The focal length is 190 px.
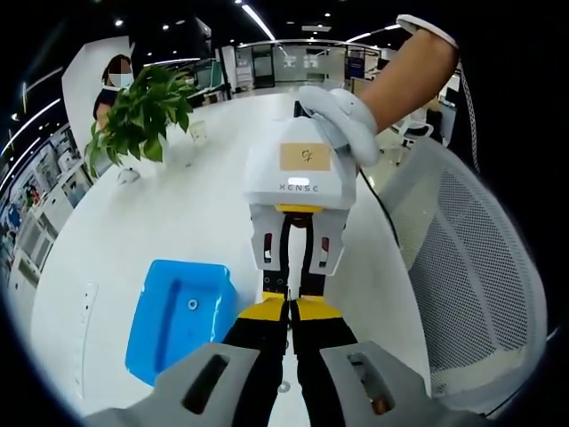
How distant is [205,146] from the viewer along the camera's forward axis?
59.7 cm

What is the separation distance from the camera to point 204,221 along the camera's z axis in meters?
0.331

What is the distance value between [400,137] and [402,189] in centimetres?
176.4

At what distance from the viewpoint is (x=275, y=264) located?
0.164 m

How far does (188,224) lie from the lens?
1.077ft

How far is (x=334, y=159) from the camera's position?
94 millimetres

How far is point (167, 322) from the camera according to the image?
0.190 m

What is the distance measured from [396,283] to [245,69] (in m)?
6.162

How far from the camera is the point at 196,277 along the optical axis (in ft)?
0.727

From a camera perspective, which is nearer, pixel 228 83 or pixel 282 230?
pixel 282 230

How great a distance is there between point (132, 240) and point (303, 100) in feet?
1.378

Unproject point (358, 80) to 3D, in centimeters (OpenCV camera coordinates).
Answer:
(187.5, -360.7, 386.2)

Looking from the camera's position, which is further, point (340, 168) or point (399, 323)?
point (399, 323)

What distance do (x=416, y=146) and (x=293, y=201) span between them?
0.297 meters

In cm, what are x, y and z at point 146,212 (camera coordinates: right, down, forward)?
(-34.9, -0.6, 36.3)

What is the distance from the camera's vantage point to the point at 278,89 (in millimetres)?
4542

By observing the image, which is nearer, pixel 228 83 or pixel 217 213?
pixel 217 213

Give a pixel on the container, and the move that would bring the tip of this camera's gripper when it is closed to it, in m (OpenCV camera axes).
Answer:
(173, 325), offset (-0.161, 0.093, 0.073)

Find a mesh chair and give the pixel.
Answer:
(471,277)
